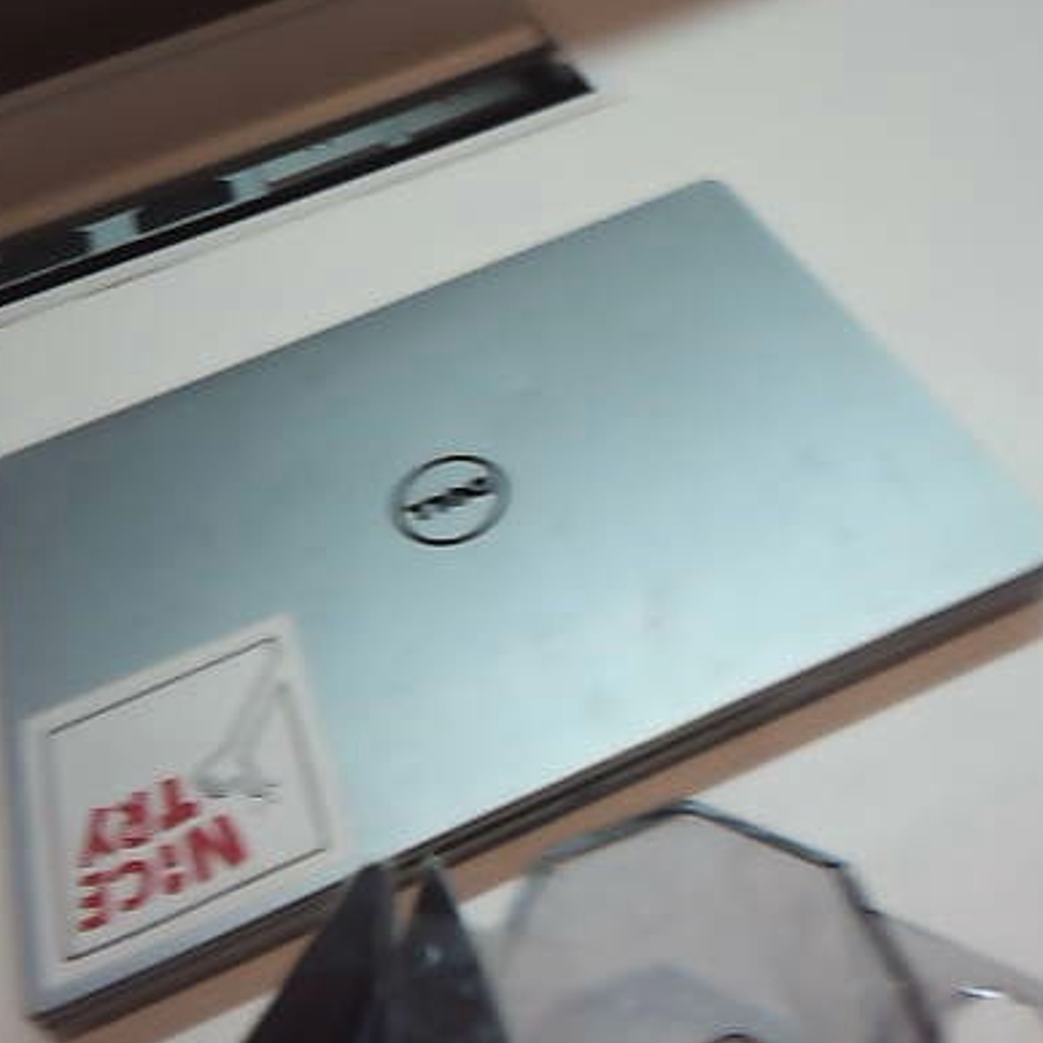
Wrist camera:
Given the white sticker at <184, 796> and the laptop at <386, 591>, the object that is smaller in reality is the white sticker.
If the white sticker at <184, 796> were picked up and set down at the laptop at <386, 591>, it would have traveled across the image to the right.
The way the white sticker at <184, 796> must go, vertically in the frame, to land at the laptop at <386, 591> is up.
